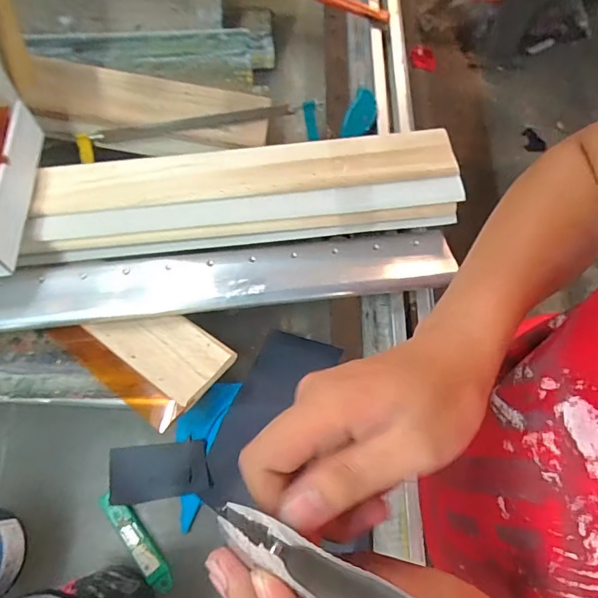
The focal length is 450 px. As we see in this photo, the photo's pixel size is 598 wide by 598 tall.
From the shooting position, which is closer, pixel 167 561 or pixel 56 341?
pixel 167 561

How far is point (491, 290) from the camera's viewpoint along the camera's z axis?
264 millimetres

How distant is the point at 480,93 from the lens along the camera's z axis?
1.694 metres

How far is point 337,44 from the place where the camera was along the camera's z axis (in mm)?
1509

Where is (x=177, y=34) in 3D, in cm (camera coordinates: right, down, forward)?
(-18.4, -40.0, 67.7)

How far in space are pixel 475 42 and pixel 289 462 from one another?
1980 mm

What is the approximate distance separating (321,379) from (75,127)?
64.3cm

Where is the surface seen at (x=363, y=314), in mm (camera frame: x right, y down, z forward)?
(88, 21, 607)

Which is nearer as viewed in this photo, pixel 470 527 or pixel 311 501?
pixel 311 501

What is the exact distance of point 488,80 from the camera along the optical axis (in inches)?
67.31

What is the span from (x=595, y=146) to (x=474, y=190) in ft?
5.100

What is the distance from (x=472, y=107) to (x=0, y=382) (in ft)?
5.711

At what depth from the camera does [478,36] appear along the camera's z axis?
67.55 inches

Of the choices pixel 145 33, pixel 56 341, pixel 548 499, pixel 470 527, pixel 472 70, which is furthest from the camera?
pixel 472 70

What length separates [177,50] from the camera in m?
0.680

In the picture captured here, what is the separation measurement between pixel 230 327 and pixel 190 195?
0.582ft

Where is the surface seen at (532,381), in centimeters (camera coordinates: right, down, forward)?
(15.1, 5.3, 29.0)

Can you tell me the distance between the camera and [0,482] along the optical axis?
0.532 metres

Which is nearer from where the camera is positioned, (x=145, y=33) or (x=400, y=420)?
(x=400, y=420)

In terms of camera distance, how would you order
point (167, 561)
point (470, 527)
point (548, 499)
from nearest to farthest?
point (548, 499), point (470, 527), point (167, 561)

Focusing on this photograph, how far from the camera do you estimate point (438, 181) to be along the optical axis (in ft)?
1.836

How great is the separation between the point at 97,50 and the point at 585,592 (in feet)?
2.703

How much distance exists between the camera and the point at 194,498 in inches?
20.53
